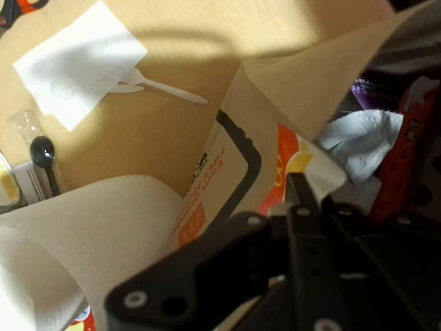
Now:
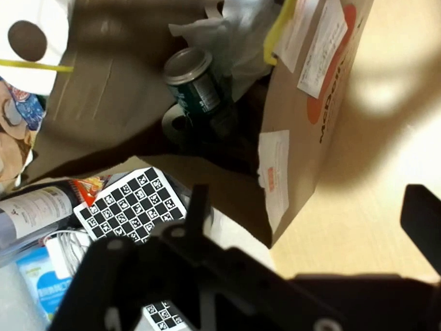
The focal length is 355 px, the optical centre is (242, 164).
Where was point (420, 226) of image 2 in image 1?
on the gripper
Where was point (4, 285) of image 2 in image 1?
out of view
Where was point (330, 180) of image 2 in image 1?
hidden
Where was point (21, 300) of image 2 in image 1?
out of view
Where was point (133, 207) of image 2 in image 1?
out of view
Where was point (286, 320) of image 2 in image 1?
on the gripper
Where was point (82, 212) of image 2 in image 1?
out of view
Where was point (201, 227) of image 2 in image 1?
on the gripper
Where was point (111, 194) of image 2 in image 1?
out of view
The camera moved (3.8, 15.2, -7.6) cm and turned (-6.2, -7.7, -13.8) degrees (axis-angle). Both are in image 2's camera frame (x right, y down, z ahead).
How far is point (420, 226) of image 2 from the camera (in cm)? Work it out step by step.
In image 1: it moves with the camera, so can't triangulate
Depth by eye ≈ 14.6 cm
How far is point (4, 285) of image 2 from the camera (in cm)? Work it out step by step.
In image 1: out of view, so can't triangulate
Depth by eye ≈ 71.2 cm
